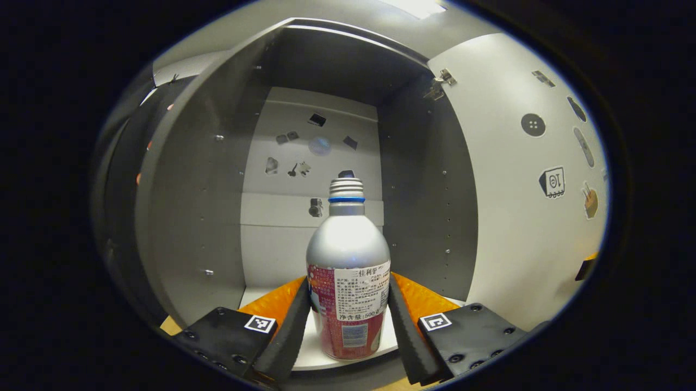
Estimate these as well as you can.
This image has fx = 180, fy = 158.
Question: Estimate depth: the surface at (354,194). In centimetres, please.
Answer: 12.1 cm

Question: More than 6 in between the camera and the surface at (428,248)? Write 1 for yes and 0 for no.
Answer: 1

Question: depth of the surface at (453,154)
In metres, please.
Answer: 0.255 m

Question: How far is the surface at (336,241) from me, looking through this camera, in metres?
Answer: 0.105 m

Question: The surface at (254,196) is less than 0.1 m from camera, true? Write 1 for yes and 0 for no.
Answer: 0

